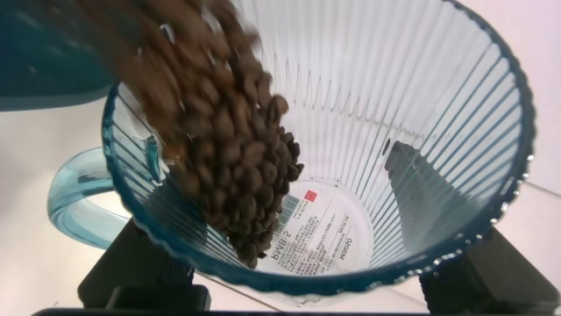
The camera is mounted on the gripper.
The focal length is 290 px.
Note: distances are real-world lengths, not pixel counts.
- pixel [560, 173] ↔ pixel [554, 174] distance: 0.6 cm
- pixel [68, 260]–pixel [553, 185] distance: 49.5 cm
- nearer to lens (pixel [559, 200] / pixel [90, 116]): pixel [90, 116]
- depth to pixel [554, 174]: 27.4 cm
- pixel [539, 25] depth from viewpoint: 26.8 cm
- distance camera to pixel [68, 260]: 29.4 cm
